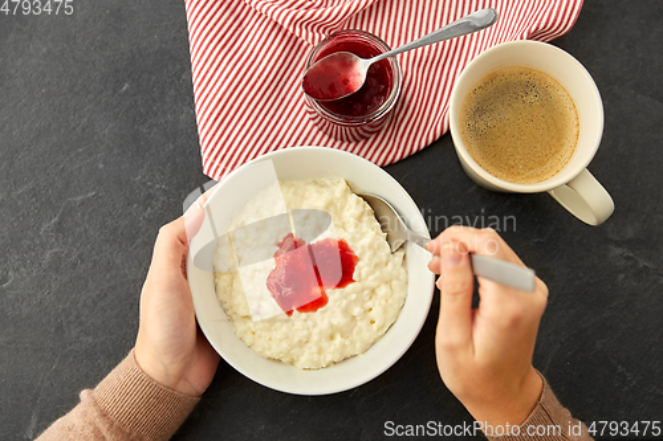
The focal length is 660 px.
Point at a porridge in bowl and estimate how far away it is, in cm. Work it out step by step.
Pixel: (312, 292)
Edges: (228, 229), (391, 323)
Apparent size = √((391 - 228)² + (323 - 229)²) = 188 px
Real size ≈ 11.8 cm
Depth = focal length · real size / apparent size = 660 · 11.8 / 188 = 41.4 cm
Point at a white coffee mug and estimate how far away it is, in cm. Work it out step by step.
Pixel: (589, 121)
Edges: (495, 47), (601, 221)
Apparent size = √((601 - 495)² + (221 - 47)²) = 204 px
Real size ≈ 12.5 cm
Depth = focal length · real size / apparent size = 660 · 12.5 / 204 = 40.4 cm
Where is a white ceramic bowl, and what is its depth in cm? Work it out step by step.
Pixel: (346, 367)
Edges: (312, 393), (320, 147)
Apparent size = √((320 - 312)² + (393 - 147)²) = 246 px
Real size ≈ 15.3 cm
Depth = focal length · real size / apparent size = 660 · 15.3 / 246 = 41.0 cm
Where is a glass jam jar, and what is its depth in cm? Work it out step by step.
Pixel: (362, 101)
Edges: (349, 141), (365, 32)
Apparent size = √((365 - 349)² + (141 - 32)²) = 110 px
Real size ≈ 7.1 cm
Depth = focal length · real size / apparent size = 660 · 7.1 / 110 = 42.6 cm
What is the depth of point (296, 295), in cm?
41.2
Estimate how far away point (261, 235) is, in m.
0.42
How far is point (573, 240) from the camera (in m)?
0.46
